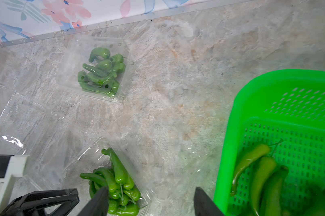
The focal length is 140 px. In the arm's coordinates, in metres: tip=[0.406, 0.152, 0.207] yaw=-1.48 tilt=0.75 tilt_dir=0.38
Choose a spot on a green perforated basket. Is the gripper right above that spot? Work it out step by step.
Green perforated basket: at (261, 84)
Spot straight below the gripper: (180, 168)
Error right in the image ≈ 0.121 m
Error up in the image ≈ 0.111 m
Image right, in the arm's axes = (cos(yaw), sin(yaw)) = (cos(-1.48), sin(-1.48)) = (0.091, -0.996)
Image up, in the arm's axes = (-sin(yaw), cos(yaw)) = (0.996, 0.091)
Move = error right × image right + error up × image up = 0.121 × (0.091, -0.996) + 0.111 × (0.996, 0.091) = (0.122, -0.110) m
Target = tip + move = (0.406, 0.152) + (0.122, -0.110) = (0.528, 0.042) m
Length of the move = √(0.122² + (-0.110)²) = 0.164 m
Lined up (within 0.02 m)? 0.164 ≥ 0.02, so no
